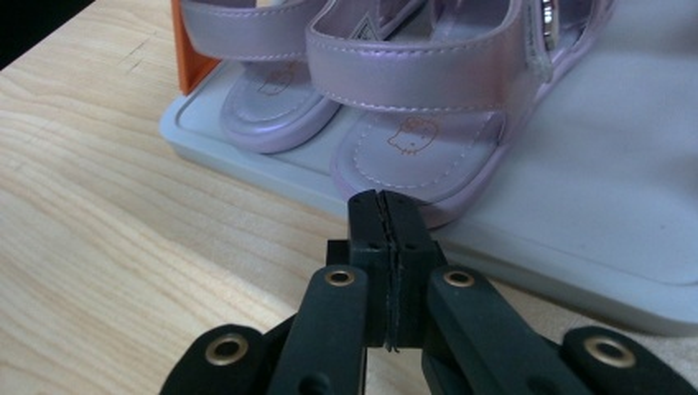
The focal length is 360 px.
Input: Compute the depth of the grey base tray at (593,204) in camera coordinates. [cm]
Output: 10.9
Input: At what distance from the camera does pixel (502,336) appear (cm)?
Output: 5.5
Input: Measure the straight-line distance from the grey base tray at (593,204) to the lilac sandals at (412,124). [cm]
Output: 6.6
